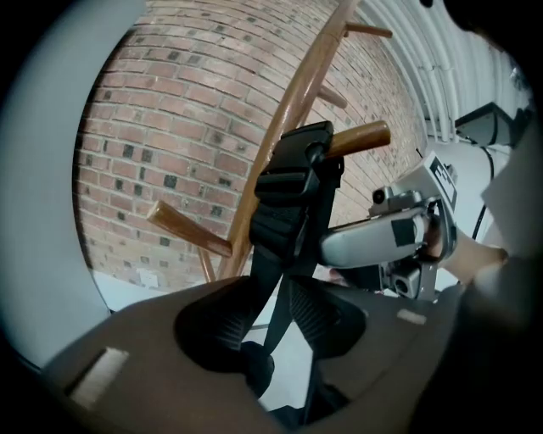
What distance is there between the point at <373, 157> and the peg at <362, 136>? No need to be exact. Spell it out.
Eighty-three centimetres
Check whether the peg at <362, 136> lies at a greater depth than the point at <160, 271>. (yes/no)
No
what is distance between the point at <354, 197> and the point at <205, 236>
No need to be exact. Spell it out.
Seventy-nine centimetres
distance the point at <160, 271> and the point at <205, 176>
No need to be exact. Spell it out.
Forty-eight centimetres
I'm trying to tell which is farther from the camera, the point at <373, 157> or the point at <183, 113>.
The point at <373, 157>
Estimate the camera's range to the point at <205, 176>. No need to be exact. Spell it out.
Thirty-eight centimetres
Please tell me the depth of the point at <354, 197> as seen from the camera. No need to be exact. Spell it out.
Sixty-six centimetres
